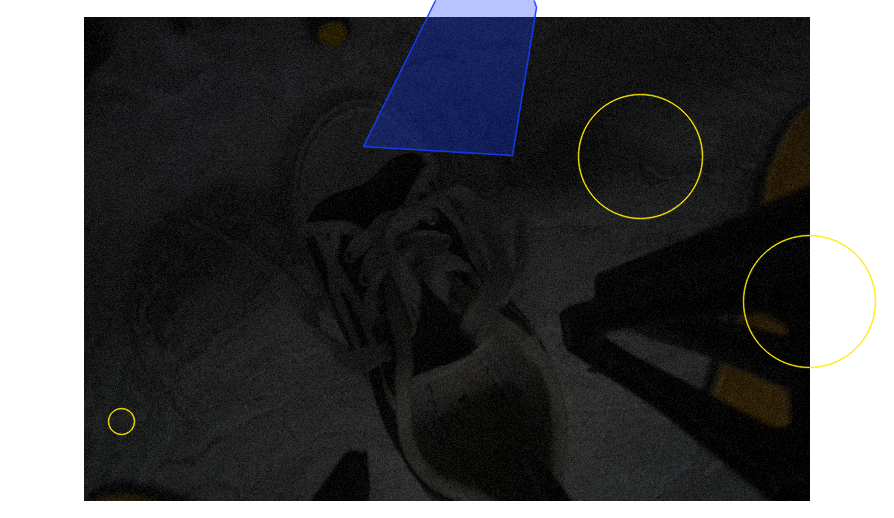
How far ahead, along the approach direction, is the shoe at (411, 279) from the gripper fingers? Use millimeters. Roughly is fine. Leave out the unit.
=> 64
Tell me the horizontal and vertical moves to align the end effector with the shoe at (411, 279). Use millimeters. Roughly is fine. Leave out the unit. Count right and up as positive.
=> (-13, +21)
